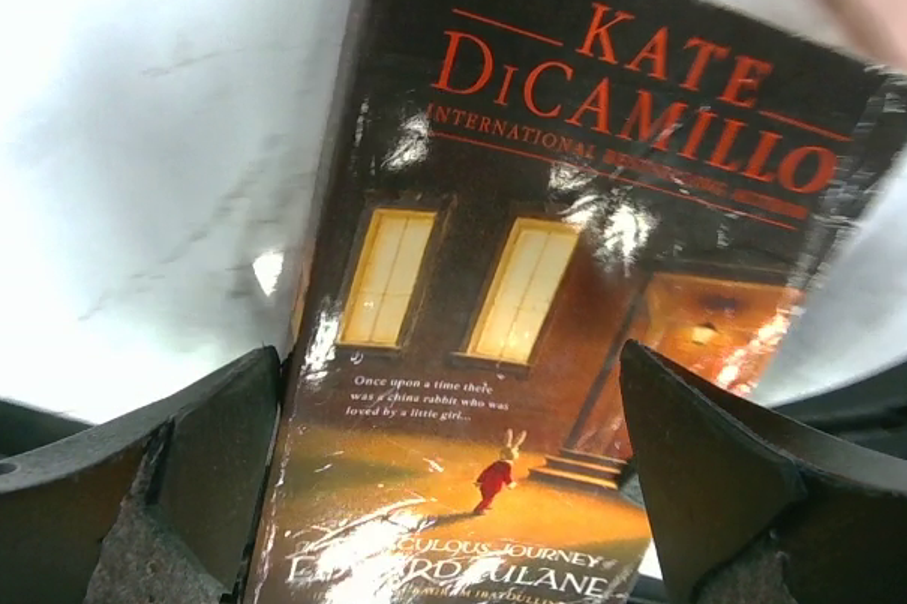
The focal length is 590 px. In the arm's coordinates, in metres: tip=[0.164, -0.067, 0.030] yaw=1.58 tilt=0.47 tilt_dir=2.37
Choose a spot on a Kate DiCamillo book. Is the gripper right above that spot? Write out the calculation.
Kate DiCamillo book: pixel (582, 159)
Going straight down, the gripper lands at: (448, 362)
Gap right in the image ≈ 0.030 m
Gap up in the image ≈ 0.051 m
Image right, in the arm's axes = (cos(yaw), sin(yaw)) = (cos(1.58), sin(1.58)) = (-0.009, 1.000)
Image up, in the arm's axes = (-sin(yaw), cos(yaw)) = (-1.000, -0.009)
Move = gap right × image right + gap up × image up = 0.030 × (-0.009, 1.000) + 0.051 × (-1.000, -0.009) = (-0.051, 0.030) m
Target = tip + move = (0.164, -0.067) + (-0.051, 0.030) = (0.113, -0.037) m
Length of the move = √((-0.051)² + 0.030²) = 0.059 m
Lined up (within 0.02 m)? 0.059 ≥ 0.02, so no
